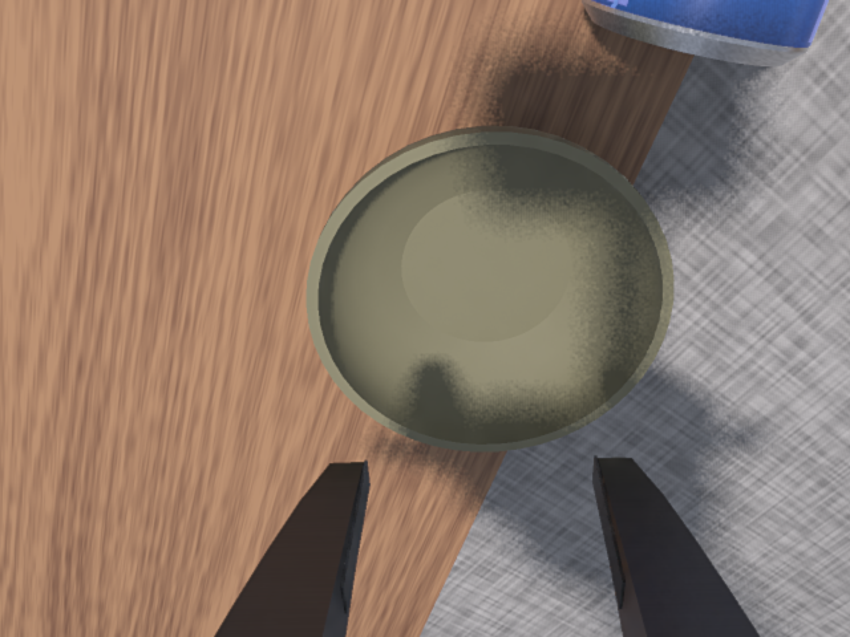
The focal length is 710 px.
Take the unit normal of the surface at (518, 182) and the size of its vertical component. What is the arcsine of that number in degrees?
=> 65
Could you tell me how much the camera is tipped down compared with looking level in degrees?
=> 59
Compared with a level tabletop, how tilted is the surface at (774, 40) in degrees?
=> 20
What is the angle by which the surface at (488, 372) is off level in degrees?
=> 32
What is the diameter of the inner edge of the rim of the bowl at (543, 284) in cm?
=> 10
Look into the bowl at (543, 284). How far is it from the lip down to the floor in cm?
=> 3
